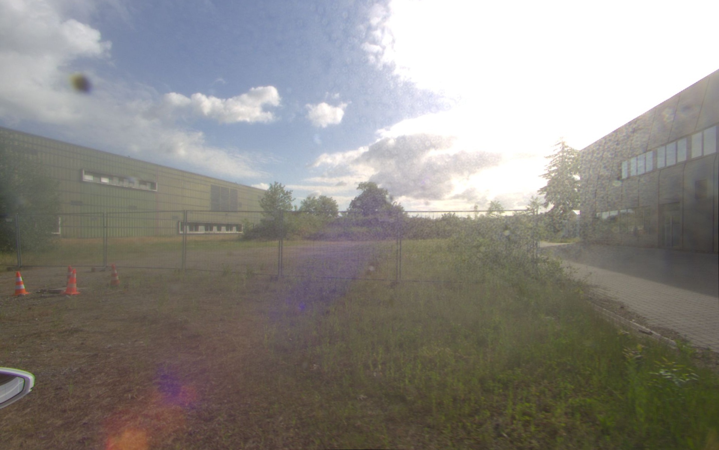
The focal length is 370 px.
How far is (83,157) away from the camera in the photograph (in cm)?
4042

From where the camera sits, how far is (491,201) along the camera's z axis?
42.5 feet

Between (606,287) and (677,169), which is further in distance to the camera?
(677,169)

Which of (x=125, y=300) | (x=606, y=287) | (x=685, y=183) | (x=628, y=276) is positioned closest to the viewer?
(x=125, y=300)

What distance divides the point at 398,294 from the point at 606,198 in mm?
34662

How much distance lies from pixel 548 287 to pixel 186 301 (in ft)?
25.3

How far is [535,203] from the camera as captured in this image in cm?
1309

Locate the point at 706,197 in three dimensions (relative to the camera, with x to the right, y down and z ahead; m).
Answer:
(20.29, -1.92, 21.54)

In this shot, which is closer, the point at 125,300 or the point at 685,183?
the point at 125,300

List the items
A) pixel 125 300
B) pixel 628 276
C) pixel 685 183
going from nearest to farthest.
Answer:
pixel 125 300, pixel 628 276, pixel 685 183

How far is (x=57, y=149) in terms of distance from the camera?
37741 millimetres

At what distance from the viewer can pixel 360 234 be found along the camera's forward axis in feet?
188

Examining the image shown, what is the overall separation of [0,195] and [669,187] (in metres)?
40.5

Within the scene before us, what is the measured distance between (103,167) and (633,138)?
176 feet

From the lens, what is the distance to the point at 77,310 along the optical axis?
6.62 meters

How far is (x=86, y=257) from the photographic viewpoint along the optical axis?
16.6 metres

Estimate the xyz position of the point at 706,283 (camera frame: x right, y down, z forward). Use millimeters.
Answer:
(9578, 1381, 10177)

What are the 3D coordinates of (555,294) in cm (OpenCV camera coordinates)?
(377, 116, 708)

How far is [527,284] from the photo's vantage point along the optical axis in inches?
297

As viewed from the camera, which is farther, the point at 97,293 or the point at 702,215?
the point at 702,215

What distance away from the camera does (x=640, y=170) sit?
30.4 meters

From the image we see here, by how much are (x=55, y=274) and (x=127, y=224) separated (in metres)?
40.1

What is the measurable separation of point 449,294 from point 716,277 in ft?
31.7
